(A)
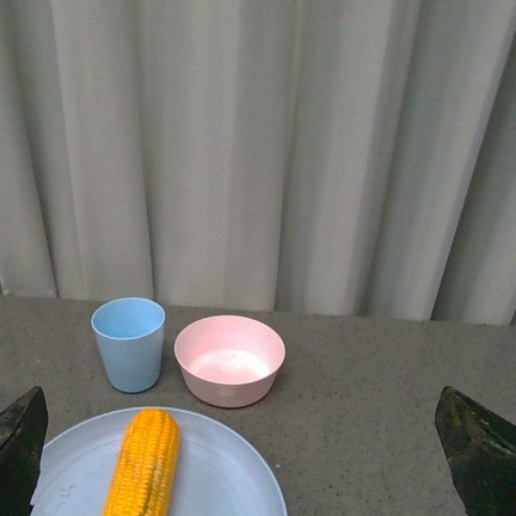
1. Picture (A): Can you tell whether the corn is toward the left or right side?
left
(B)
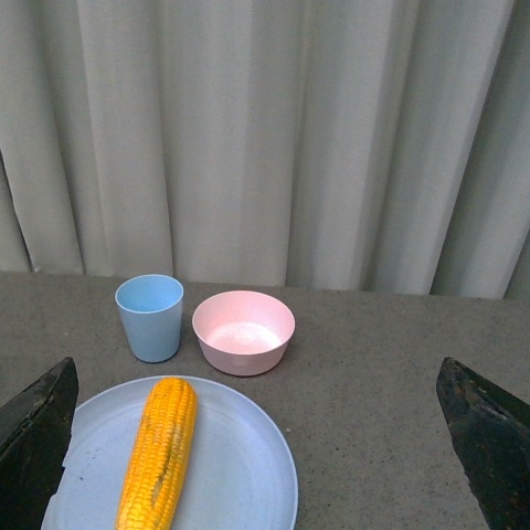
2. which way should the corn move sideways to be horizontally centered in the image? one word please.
right
